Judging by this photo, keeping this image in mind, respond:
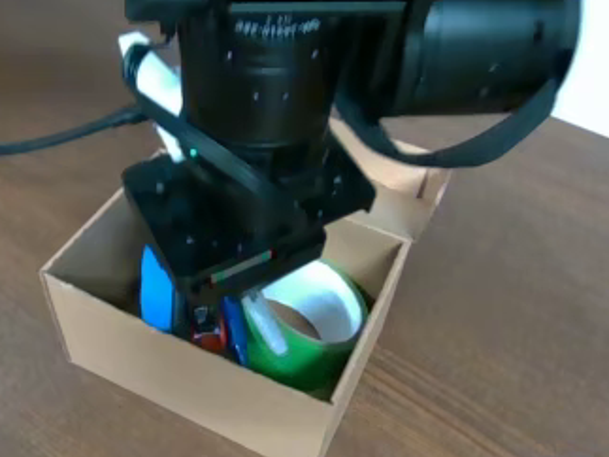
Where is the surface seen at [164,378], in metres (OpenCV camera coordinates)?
(-0.089, 0.095, 0.378)

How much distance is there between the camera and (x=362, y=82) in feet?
0.701

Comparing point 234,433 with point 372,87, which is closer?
point 372,87

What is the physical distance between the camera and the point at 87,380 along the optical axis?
0.416 m

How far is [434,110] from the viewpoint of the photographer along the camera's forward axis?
8.34 inches

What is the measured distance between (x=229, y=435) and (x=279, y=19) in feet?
0.969

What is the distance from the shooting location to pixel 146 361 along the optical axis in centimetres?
37.3

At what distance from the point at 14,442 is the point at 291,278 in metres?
0.217

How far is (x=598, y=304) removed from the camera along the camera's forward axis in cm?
51.7

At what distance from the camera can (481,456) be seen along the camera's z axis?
41.1 centimetres

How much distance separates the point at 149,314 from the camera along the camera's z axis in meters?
0.368

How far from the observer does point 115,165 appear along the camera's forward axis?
57.8 cm

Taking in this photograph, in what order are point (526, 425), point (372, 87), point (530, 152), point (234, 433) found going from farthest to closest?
point (530, 152) → point (526, 425) → point (234, 433) → point (372, 87)

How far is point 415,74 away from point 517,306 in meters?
0.354

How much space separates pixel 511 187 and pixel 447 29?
1.462 ft

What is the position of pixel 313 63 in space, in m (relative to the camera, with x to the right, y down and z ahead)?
(0.002, -0.051, 0.195)

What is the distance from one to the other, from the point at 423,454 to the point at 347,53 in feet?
0.973

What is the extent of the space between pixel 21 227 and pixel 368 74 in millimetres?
404

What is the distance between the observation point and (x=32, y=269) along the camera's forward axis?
0.480 metres

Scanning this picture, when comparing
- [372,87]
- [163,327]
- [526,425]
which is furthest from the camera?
[526,425]

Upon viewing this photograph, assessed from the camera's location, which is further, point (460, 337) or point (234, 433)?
point (460, 337)

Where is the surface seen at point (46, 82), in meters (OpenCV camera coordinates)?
(-0.285, -0.161, 0.662)

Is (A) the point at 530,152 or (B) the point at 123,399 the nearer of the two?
(B) the point at 123,399
